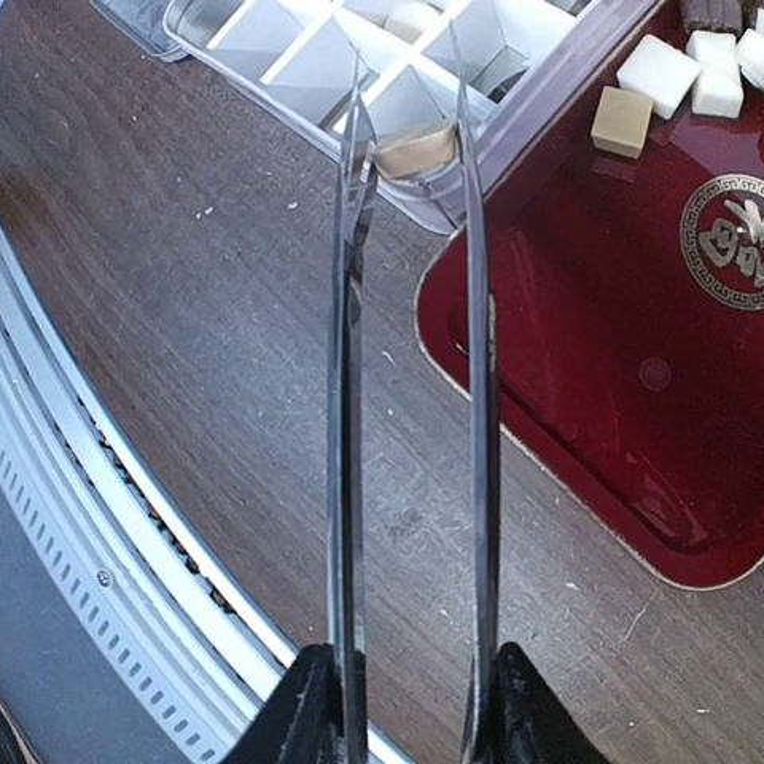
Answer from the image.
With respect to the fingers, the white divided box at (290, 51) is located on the left.
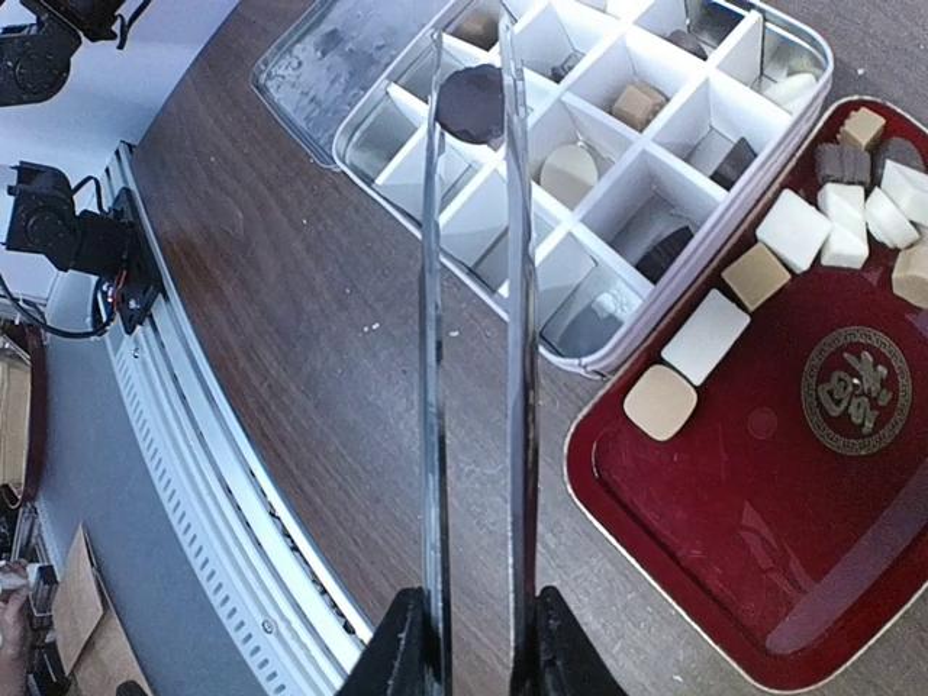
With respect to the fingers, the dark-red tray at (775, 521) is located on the right.
